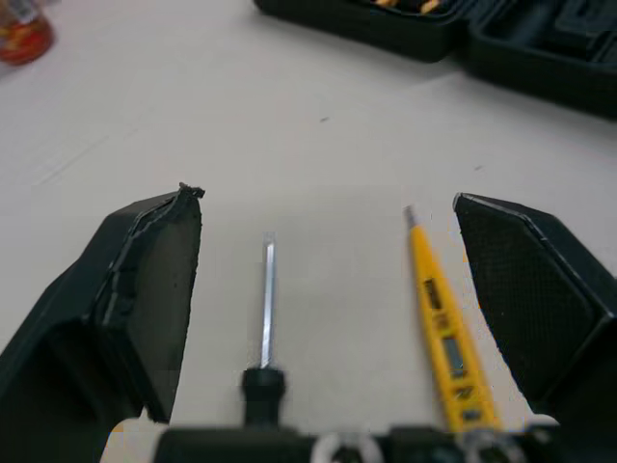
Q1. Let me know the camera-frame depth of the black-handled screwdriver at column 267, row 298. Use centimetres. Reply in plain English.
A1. The camera is separated from the black-handled screwdriver at column 267, row 298 by 20.3 centimetres.

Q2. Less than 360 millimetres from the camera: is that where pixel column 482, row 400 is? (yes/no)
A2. yes

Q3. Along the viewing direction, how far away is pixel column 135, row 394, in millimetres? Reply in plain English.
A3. In camera coordinates, pixel column 135, row 394 has a depth of 63 millimetres.

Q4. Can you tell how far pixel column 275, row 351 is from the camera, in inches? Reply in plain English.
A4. Looking through the camera, pixel column 275, row 351 is about 7.4 inches away.

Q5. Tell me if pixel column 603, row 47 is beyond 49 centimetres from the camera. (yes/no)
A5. no

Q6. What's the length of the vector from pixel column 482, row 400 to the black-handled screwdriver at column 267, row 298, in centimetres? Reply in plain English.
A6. In the real scene, pixel column 482, row 400 and the black-handled screwdriver at column 267, row 298 are separated by 11.1 centimetres, point to point.

